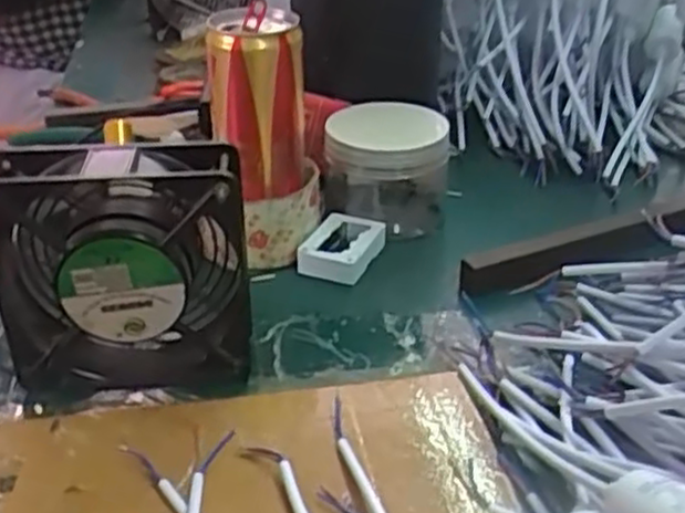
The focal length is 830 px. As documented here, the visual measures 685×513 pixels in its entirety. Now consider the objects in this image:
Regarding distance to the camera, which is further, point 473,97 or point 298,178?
point 473,97

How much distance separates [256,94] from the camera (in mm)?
498

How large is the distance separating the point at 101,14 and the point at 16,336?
0.874 metres

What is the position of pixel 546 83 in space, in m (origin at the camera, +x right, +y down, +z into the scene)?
(0.157, -0.133, 0.646)

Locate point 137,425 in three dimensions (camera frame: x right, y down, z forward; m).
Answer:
(-0.101, 0.084, 0.410)

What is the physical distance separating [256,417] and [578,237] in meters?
0.235

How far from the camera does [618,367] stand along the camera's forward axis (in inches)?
14.66

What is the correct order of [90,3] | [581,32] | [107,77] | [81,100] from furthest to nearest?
[90,3], [107,77], [81,100], [581,32]

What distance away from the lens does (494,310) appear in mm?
484

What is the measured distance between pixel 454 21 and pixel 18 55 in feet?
2.583

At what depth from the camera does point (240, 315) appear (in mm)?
435

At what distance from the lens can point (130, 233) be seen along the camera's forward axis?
0.393 meters

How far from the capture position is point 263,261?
0.530m

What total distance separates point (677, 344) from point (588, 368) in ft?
0.201

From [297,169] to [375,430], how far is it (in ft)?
0.595

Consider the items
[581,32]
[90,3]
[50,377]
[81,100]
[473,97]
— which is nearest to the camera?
[50,377]

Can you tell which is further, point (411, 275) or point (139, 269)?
point (411, 275)

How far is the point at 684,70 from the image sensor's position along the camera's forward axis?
700mm

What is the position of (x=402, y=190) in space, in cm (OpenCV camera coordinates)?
(4.2, -4.7, 59.3)

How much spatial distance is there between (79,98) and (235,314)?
0.427m

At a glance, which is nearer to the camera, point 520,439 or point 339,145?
point 520,439

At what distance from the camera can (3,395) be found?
0.431 m

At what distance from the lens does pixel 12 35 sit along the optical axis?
47.74 inches
